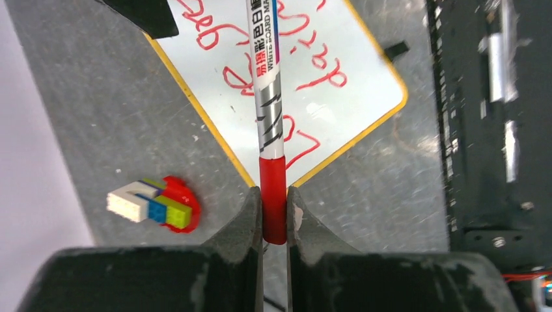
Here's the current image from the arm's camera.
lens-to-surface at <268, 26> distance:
9.4 cm.
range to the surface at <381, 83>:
31.2 cm.
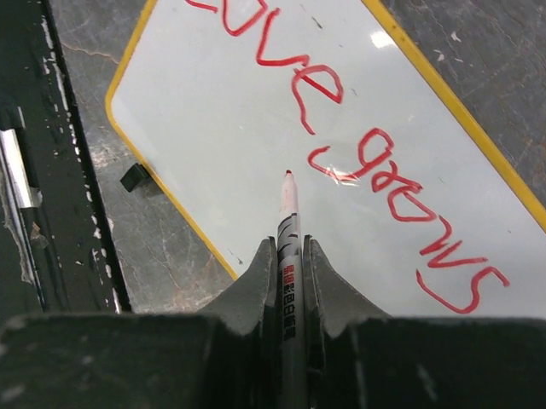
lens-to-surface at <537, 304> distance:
17.5 cm.
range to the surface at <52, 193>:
33.0 cm.
